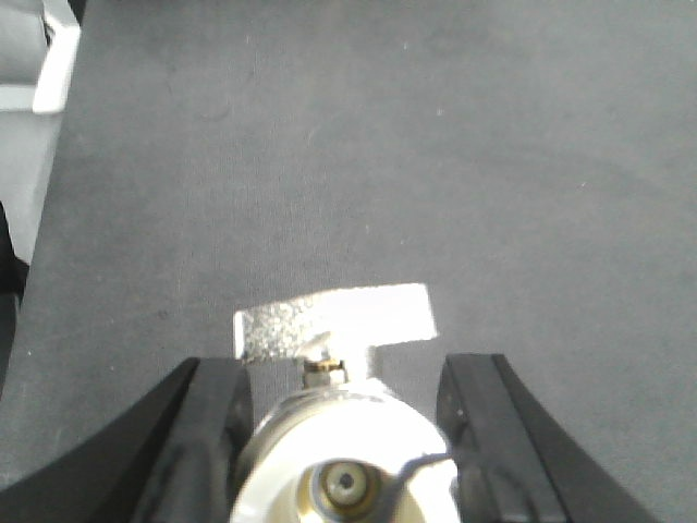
Prompt: I'd like the distance from the camera to the surface at column 84, row 46. Give it in centimetres. Roughly is fine.
Response: 70 cm

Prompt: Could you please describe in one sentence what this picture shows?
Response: A shiny metal fitting with a flat handle sits between two dark gripper fingers above a plain dark grey surface.

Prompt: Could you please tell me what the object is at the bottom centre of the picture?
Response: A shiny metal valve-like fitting

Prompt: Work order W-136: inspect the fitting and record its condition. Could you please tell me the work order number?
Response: W-136

Prompt: What's farther from the viewpoint: the surface at column 335, row 420 or the surface at column 459, row 123?
Response: The surface at column 459, row 123

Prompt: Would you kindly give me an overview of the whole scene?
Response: The view looks down on a dark grey surface marked with small pale specks and scratches. At the bottom, two dark gripper fingers are on either side of a shiny metal fitting with a round opening and a flat handle. Part of a grey and white structure is visible at the upper left.

Prompt: Is the surface at column 272, row 428 set back farther from the camera than the surface at column 569, row 83?
Response: Nope

Prompt: between the flat silver handle at pixel column 332, row 320 and the surface at column 327, row 263 which is further from camera
Response: The surface at column 327, row 263

